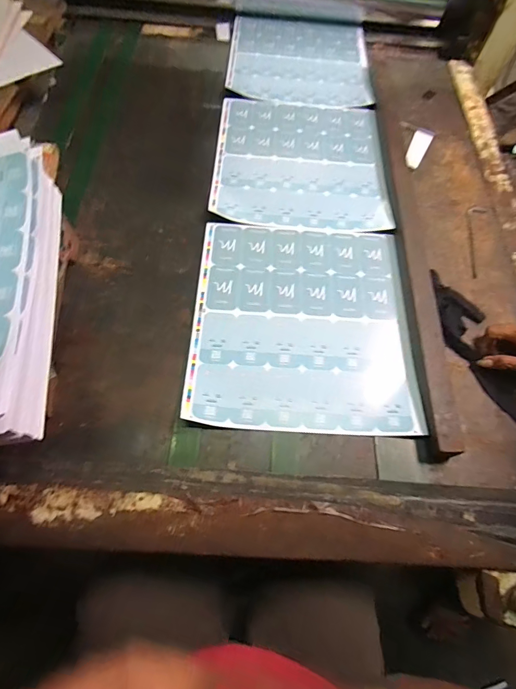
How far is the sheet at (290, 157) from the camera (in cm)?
81.2
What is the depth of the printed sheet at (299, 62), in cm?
98.8
